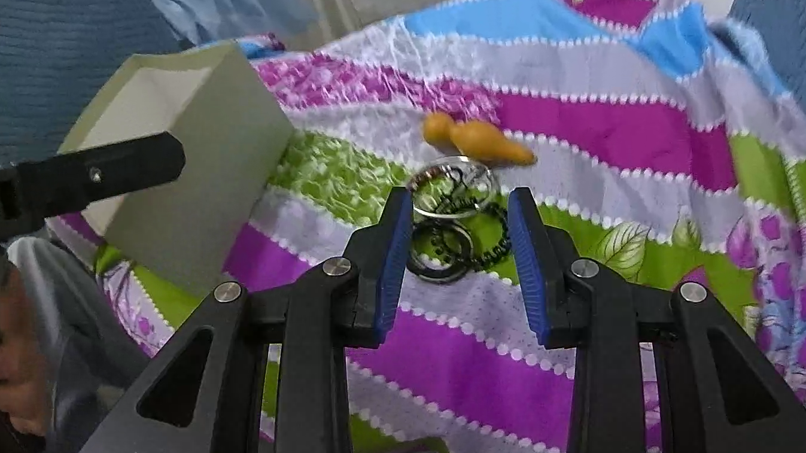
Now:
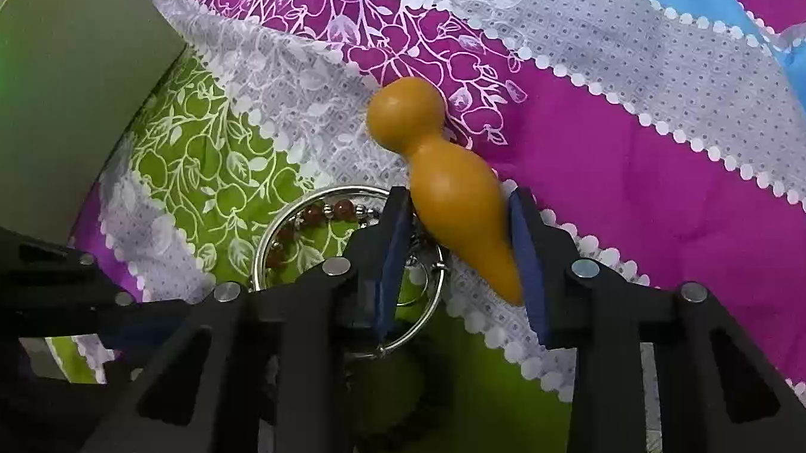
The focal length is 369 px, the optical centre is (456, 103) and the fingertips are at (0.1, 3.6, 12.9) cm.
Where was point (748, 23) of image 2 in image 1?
[602, 32]
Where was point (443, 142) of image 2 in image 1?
[473, 124]
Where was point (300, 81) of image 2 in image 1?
[391, 124]
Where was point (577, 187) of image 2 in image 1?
[538, 130]
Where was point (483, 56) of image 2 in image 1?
[476, 92]
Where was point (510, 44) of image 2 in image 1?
[487, 84]
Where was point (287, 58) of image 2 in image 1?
[382, 114]
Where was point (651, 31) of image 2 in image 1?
[554, 55]
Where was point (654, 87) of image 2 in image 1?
[563, 79]
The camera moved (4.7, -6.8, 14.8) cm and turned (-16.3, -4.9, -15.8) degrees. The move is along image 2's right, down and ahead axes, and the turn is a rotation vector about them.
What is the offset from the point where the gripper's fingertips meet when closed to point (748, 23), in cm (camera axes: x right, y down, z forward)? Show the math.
Same point in image 1: (602, 32)
Lens distortion: too large to triangulate
Estimated depth ≈ 13.0 cm
Right of the camera ≈ 13.8 cm
Down from the camera ≈ -3.8 cm
From the fingertips = (right, down, depth) - fingertips = (13.8, -3.8, 13.0) - (0.1, 3.6, 12.9) = (13.7, -7.4, 0.1) cm
Between the fingers? no
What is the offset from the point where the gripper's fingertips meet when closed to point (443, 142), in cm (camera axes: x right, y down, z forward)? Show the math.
Same point in image 1: (473, 124)
Lens distortion: small
Corrected for the turn = (473, 124) rotated by (16.3, 4.9, 15.8) degrees = (514, 27)
Disparity in y = 27 - 142 = -115 px
Pixels from centre = 27 - 103 = -76 px
Depth = (focal length * move down - pixels from centre * move ahead) / disparity = (369 * (-6.8) - (-76) * 14.8) / (-115) = (-2509.2 - (-1124.8)) / (-115) = -1384.4 / (-115) = 12.0 cm
Right of the camera = (x - centre x) * depth / focal length = (443 - 456) * 12.0 / 369 = -0.4 cm
Down from the camera = (y - centre y) * depth / focal length = (142 - 103) * 12.0 / 369 = 1.3 cm
From the fingertips = (right, down, depth) - fingertips = (-0.4, 1.3, 12.0) - (0.1, 3.6, 12.9) = (-0.5, -2.3, -0.9) cm
Between the fingers? no
